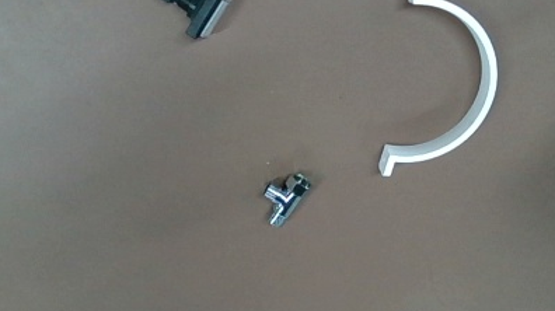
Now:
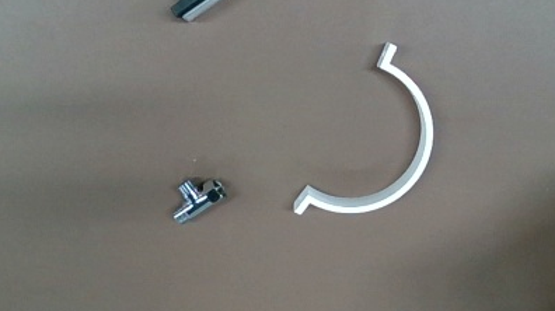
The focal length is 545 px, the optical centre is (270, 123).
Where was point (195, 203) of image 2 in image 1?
[285, 203]
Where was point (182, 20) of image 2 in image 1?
[201, 38]
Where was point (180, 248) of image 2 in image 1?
[287, 248]
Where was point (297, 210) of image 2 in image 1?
[385, 173]
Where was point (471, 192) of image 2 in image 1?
[554, 87]
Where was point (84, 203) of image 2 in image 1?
[184, 241]
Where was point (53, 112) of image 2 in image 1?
[121, 171]
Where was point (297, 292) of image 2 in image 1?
[415, 247]
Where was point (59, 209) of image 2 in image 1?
[163, 255]
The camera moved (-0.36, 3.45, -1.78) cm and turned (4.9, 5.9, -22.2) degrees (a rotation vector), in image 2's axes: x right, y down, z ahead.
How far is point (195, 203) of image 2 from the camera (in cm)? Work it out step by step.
Same point in image 1: (285, 203)
Lens distortion: small
With the camera's turn undone = (285, 203) rotated by (-4.9, -5.9, 22.2) degrees = (189, 240)
Disparity in y = 240 − 203 = 37 px
Pixels from centre = 240 − 123 = 117 px
Depth = (focal length × move down − pixels from centre × move ahead) ÷ disparity = (545 × 3.45 − 117 × (-1.78)) ÷ 37 = (1880.25 − (-208.26)) ÷ 37 = 2088.51 ÷ 37 = 56.4 cm
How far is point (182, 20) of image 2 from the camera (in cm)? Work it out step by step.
Same point in image 1: (201, 38)
Lens distortion: small
With the camera's turn undone = (201, 38) rotated by (-4.9, -5.9, 22.2) degrees = (174, 53)
Disparity in y = 53 − 20 = 33 px
Pixels from centre = 53 − 123 = -70 px
Depth = (focal length × move down − pixels from centre × move ahead) ÷ disparity = (545 × 3.45 − (-70) × (-1.78)) ÷ 33 = (1880.25 − 124.6) ÷ 33 = 1755.65 ÷ 33 = 53.2 cm
